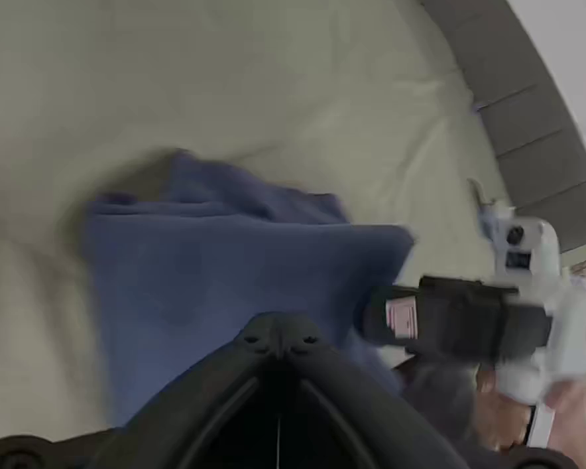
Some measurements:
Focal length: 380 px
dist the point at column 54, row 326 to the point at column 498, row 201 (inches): 38.7
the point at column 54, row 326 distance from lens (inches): 5.9
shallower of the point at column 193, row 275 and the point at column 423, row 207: point at column 193, row 275
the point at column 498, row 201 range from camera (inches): 34.8
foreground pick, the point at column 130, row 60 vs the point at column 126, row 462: point at column 126, row 462
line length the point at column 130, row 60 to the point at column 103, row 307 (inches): 6.0
